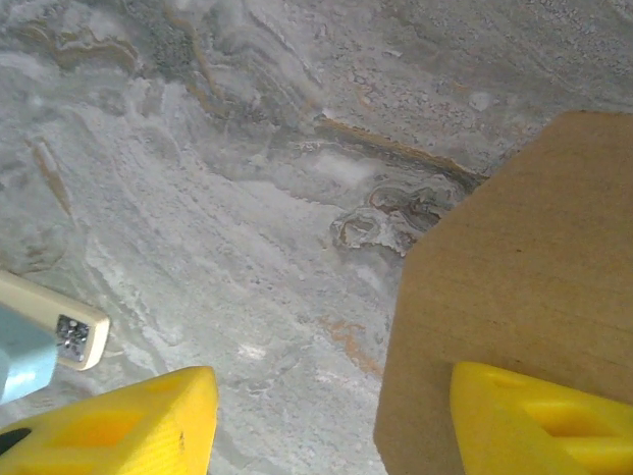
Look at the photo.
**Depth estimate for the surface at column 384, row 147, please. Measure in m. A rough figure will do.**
0.23 m

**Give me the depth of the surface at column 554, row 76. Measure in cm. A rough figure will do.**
21 cm

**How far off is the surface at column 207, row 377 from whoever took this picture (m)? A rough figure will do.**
0.09 m

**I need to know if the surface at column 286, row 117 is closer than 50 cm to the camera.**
Yes

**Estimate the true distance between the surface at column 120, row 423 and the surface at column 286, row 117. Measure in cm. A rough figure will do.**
19 cm

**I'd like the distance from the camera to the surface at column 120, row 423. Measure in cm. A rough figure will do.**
7 cm

